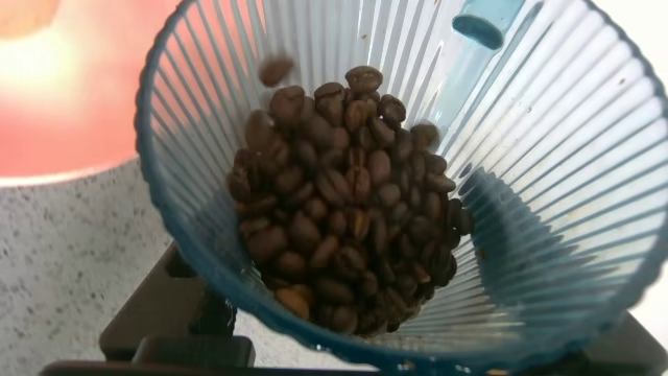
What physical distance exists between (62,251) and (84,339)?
0.058 metres

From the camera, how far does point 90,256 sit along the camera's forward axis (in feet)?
0.617

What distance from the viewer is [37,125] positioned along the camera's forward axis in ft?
0.417

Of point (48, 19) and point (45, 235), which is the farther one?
point (45, 235)

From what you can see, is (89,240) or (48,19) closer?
(48,19)

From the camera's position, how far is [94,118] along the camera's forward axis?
137 millimetres

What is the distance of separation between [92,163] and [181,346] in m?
0.087

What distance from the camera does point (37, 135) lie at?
0.123 meters

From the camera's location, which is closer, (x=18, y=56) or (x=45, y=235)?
(x=18, y=56)

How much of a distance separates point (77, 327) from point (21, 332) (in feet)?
0.081

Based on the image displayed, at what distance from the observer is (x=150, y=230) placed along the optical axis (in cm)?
21.2

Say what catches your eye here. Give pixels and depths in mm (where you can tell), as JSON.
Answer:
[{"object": "pink bowl", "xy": [63, 94], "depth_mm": 143}, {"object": "cup", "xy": [543, 156]}]

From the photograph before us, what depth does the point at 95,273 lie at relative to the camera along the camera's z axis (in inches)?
7.58

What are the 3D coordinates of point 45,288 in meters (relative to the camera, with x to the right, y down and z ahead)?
(-0.150, 0.051, 0.175)

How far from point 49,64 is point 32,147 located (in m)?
0.051

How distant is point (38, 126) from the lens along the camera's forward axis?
12.7 cm

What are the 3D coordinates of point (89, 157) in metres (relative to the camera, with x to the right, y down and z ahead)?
(-0.087, -0.012, 0.120)

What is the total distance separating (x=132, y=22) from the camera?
0.154 meters
